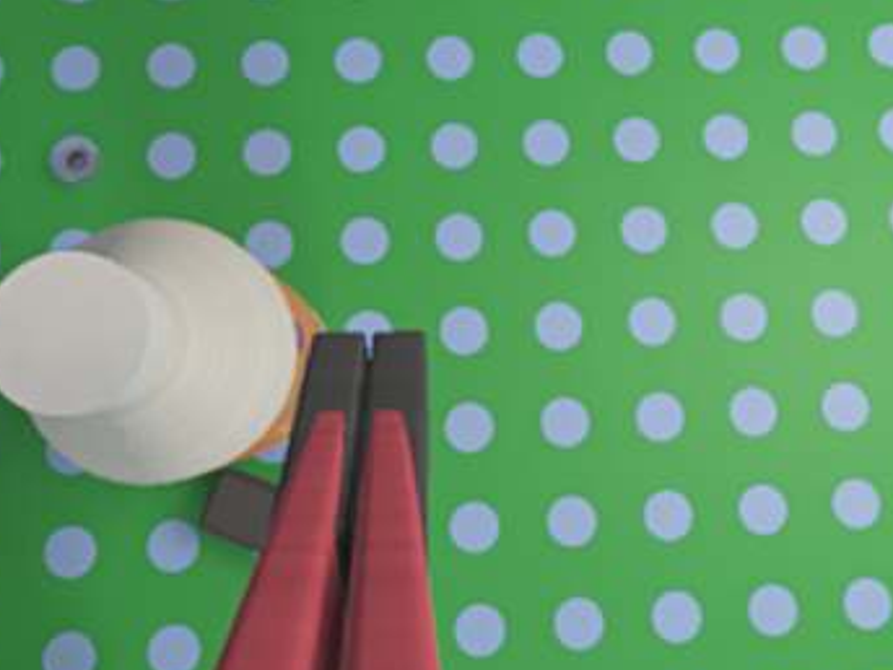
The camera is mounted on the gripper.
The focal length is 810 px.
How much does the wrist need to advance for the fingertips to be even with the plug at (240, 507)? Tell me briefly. The plug at (240, 507) is 11.5cm ahead.
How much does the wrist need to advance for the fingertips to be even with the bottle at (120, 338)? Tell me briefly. The bottle at (120, 338) is 2.8cm ahead.
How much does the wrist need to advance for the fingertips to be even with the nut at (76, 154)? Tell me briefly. The nut at (76, 154) is 20.4cm ahead.
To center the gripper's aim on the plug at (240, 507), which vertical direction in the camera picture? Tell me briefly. Camera frame says down.
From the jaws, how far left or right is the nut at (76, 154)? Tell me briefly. From here, 12.9cm left.
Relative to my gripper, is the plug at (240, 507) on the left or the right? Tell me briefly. I'm going with left.
